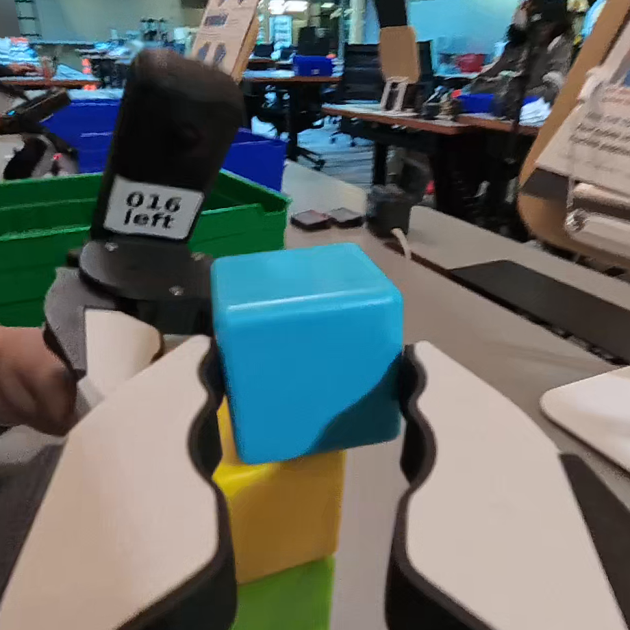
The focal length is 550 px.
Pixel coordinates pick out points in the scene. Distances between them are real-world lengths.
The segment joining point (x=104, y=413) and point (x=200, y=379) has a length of 0.020 meters.
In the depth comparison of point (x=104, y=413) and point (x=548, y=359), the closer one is point (x=104, y=413).
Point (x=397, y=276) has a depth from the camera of 0.643 meters.
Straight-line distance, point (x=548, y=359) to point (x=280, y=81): 4.147 meters.
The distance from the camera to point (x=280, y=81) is 4.225 meters.
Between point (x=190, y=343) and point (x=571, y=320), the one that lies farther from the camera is point (x=571, y=320).
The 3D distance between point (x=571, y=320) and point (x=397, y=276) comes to 0.193 meters.
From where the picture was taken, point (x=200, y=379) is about 0.111 meters away.
